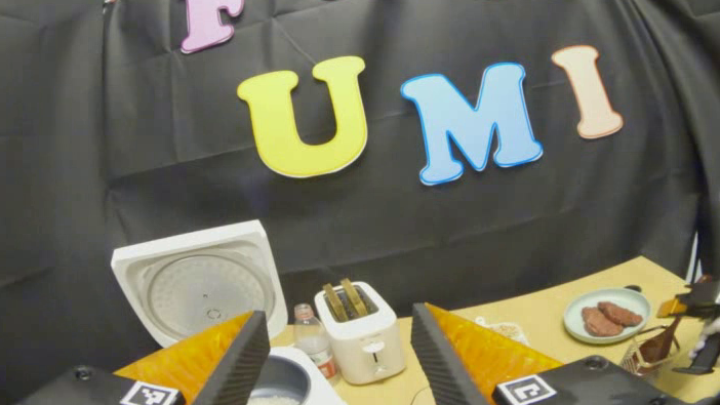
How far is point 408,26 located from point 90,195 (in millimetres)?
1109

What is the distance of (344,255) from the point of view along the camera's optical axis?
90.2cm

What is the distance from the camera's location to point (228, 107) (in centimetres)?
83.7

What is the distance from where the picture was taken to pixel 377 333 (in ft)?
1.810

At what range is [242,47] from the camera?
0.820 m

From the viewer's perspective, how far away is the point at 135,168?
2.780ft

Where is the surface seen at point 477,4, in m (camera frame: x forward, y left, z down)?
(0.748, -0.361, -0.638)

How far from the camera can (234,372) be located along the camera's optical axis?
0.097 m

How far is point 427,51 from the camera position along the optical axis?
0.791m

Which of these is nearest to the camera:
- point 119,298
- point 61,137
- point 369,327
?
point 369,327

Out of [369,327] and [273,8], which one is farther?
[273,8]

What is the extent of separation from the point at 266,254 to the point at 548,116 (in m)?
0.829

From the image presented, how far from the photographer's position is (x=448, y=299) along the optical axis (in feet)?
3.030

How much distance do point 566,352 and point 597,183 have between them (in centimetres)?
59.3

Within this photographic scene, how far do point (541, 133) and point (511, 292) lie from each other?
1.782 feet

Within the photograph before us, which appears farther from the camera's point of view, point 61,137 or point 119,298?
point 119,298

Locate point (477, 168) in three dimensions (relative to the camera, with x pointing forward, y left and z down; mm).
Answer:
(840, -317, -96)

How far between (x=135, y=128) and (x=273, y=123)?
0.473m

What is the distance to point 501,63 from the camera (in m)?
0.780

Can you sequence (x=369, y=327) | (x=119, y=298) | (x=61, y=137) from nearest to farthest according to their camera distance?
(x=369, y=327) < (x=61, y=137) < (x=119, y=298)

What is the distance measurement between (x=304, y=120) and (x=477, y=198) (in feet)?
1.737

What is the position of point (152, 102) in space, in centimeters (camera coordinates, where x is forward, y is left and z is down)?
(83.2, 65.1, -34.1)
